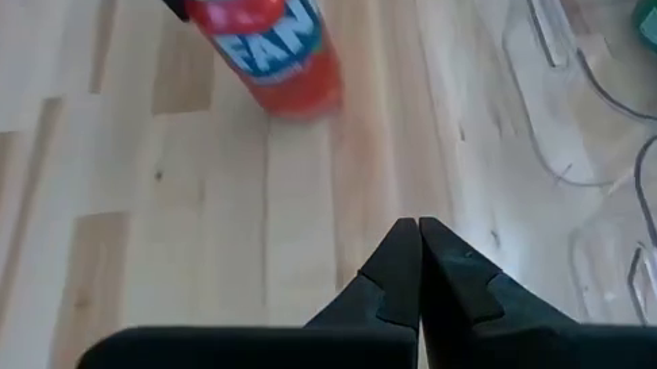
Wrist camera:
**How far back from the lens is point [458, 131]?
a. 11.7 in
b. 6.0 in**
a.

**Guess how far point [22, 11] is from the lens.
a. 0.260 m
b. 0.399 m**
b.

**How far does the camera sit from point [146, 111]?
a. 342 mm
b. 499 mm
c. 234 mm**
a.

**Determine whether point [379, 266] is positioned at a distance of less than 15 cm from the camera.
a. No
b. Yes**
b.

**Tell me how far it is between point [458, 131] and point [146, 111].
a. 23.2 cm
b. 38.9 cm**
a.

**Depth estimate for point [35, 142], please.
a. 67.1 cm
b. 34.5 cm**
b.

